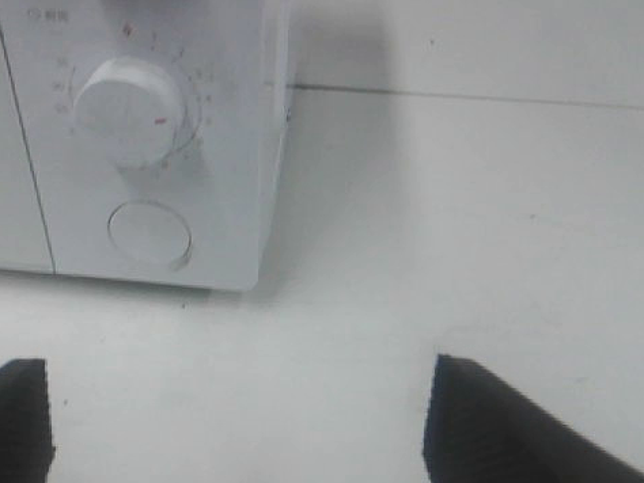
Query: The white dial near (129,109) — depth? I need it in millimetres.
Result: 233 mm.
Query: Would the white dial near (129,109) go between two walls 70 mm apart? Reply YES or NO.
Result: YES.
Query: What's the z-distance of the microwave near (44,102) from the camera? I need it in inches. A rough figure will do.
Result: 10 in.
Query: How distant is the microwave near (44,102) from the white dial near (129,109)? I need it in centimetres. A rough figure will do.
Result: 4 cm.
